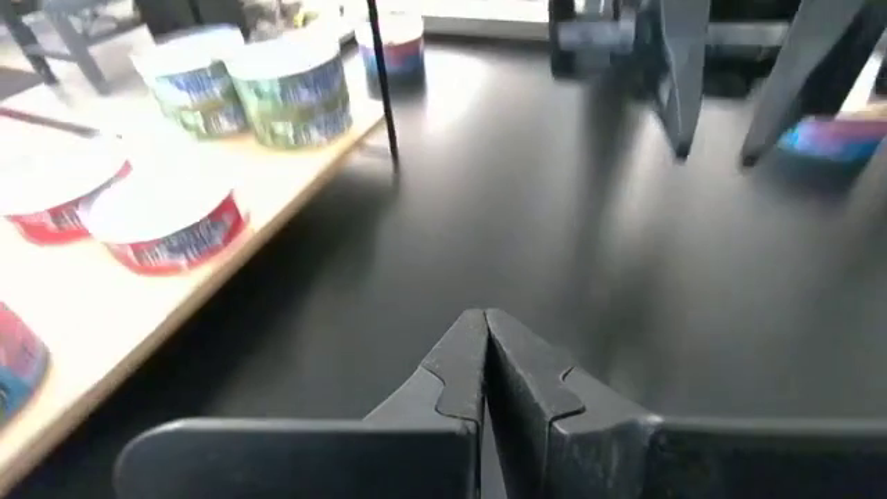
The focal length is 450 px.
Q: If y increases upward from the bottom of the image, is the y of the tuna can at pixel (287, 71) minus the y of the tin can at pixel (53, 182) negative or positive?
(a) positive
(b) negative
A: (a)
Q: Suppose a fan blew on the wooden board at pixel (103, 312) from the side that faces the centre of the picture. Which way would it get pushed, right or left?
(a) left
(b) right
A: (a)
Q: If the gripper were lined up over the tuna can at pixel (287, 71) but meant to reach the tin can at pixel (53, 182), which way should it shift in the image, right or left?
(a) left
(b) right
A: (a)
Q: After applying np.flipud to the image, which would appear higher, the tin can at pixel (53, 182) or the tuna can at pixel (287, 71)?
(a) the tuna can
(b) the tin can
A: (b)
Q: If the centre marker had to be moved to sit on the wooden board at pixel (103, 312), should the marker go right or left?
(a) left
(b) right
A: (a)
